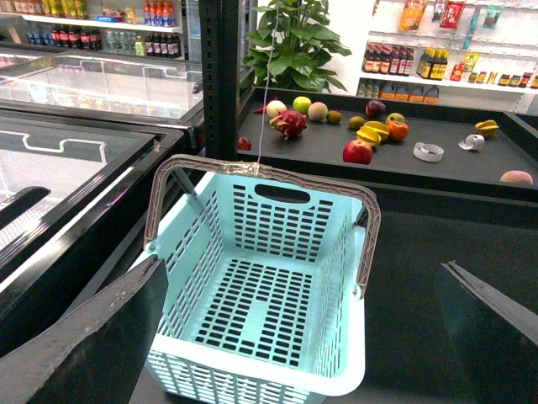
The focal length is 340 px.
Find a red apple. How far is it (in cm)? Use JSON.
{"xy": [357, 151], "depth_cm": 109.0}
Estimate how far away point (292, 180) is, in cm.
39.9
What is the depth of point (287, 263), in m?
0.712
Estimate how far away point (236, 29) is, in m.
0.776
